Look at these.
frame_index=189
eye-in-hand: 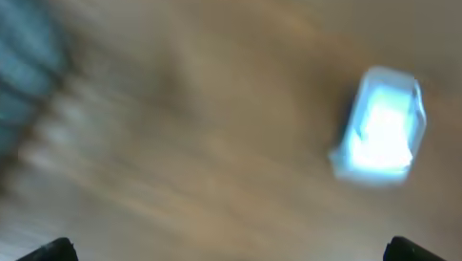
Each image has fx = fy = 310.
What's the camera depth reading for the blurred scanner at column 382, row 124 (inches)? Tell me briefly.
16.2 inches from the camera.
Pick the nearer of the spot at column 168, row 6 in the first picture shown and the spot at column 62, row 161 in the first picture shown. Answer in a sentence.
The spot at column 62, row 161 in the first picture shown is closest.
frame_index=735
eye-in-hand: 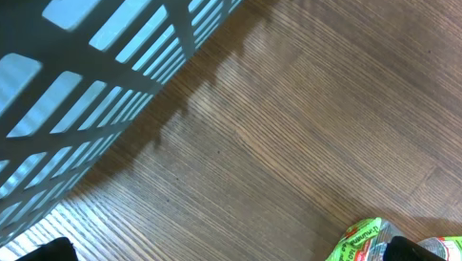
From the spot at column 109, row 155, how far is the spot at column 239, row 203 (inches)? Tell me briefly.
Just about 5.1 inches.
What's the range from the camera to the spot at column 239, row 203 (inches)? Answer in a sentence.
The spot at column 239, row 203 sits about 11.2 inches away.
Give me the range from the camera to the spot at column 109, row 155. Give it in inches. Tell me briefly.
11.3 inches.
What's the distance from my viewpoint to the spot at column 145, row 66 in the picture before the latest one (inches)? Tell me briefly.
About 17.6 inches from the camera.
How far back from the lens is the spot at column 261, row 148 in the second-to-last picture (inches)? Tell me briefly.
Looks like 18.0 inches.
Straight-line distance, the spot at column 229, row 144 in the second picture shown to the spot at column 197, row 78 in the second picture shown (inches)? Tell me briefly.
roughly 2.6 inches
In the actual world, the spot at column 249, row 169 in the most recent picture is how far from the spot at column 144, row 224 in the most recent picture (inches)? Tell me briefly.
About 4.4 inches apart.
